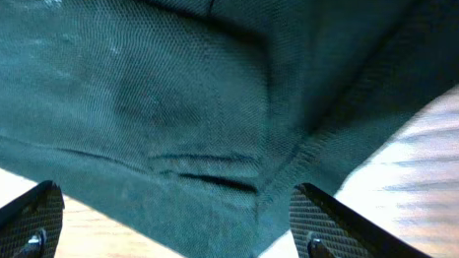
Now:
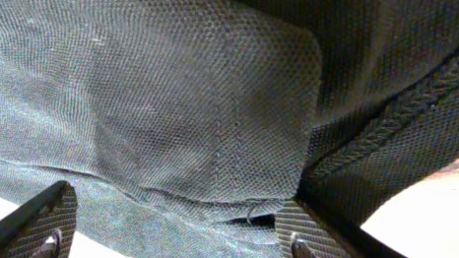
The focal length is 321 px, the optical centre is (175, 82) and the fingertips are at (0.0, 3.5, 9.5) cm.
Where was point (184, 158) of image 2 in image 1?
[184, 131]
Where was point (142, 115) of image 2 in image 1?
[147, 105]
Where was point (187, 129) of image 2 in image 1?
[183, 111]
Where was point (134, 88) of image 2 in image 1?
[142, 84]
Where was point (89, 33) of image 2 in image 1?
[108, 45]
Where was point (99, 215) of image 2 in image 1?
[107, 190]
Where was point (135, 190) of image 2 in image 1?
[143, 161]
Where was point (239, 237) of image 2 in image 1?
[222, 198]
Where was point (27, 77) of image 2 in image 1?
[56, 76]
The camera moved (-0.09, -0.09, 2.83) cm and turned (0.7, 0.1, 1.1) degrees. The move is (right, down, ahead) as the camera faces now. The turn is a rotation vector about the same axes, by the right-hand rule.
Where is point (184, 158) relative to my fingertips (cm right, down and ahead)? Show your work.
In image 1: (184, 131)
Lens distortion: small
With the camera's turn undone = (184, 131) rotated by (-0.7, -0.1, -1.1) degrees = (184, 135)
Parallax in y = 135 - 158 = -23 px
Pixels from centre = 135 - 82 = 53 px
Depth = (focal length · move down - pixels from centre · move ahead) / parallax = (321 · (-0.09) - 53 · 2.83) / (-23) = (-28.89 - 149.99) / (-23) = -178.88 / (-23) = 7.8 cm
Right of the camera = (x - centre x) · depth / focal length = (184 - 175) · 7.8 / 321 = 0.2 cm
Down from the camera = (y - centre y) · depth / focal length = (158 - 82) · 7.8 / 321 = 1.8 cm
From the fingertips = (right, down, depth) - fingertips = (0.2, 1.8, 7.8) - (0.0, 3.5, 9.5) = (0.2, -1.7, -1.7) cm
Is that point where the fingertips would close? no
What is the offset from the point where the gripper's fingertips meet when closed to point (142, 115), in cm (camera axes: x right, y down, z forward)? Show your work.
In image 1: (147, 105)
Lens distortion: small
With the camera's turn undone = (147, 105) rotated by (-0.7, -0.1, -1.1) degrees = (147, 109)
Parallax in y = 109 - 115 = -6 px, too small to triangulate
Estimated depth ≈ 8.3 cm
Right of the camera = (x - centre x) · depth / focal length = (142 - 175) · 8.3 / 321 = -0.9 cm
Down from the camera = (y - centre y) · depth / focal length = (115 - 82) · 8.3 / 321 = 0.9 cm
From the fingertips = (right, down, depth) - fingertips = (-0.9, 0.9, 8.3) - (0.0, 3.5, 9.5) = (-0.9, -2.6, -1.2) cm
Is that point where the fingertips would close? no
